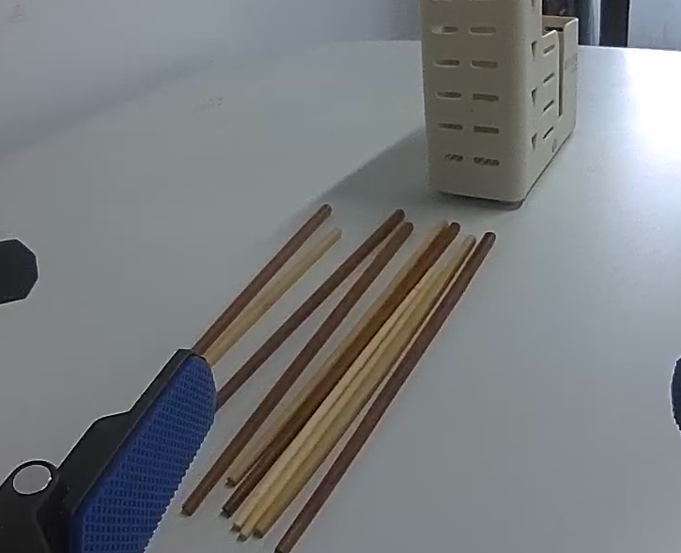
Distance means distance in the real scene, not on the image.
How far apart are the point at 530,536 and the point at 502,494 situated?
20 millimetres

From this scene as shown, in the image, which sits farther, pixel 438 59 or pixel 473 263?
pixel 438 59

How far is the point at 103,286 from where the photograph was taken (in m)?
0.332

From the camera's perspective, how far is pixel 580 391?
8.55 inches

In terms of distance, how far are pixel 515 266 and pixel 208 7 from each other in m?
1.090

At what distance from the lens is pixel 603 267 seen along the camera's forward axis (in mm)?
293

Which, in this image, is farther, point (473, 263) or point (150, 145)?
point (150, 145)

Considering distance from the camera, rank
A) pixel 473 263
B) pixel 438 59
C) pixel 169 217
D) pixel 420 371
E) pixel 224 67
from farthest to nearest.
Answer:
1. pixel 224 67
2. pixel 169 217
3. pixel 438 59
4. pixel 473 263
5. pixel 420 371

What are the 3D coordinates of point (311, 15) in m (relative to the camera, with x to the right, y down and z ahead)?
(-0.102, -0.715, 1.490)

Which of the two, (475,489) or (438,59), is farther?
(438,59)

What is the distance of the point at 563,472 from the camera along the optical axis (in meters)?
0.185

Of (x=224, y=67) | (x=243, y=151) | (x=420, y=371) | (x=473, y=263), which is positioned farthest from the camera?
(x=224, y=67)

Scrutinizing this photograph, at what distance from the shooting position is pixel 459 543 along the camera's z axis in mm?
169

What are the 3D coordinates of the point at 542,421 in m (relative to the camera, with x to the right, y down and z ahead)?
(0.075, 0.057, 0.208)

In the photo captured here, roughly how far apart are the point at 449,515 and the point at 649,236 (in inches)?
9.06

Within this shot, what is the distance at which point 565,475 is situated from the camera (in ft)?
0.601

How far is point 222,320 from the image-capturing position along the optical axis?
0.288 meters

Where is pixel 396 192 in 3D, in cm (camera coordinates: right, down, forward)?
(4.0, -6.0, 41.0)

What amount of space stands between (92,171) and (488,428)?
1.524ft

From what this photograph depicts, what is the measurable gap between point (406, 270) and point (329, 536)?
17.0 cm

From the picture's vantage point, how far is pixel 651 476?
17.4 centimetres

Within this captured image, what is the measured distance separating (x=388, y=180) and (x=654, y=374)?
262 millimetres

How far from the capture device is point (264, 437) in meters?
0.220
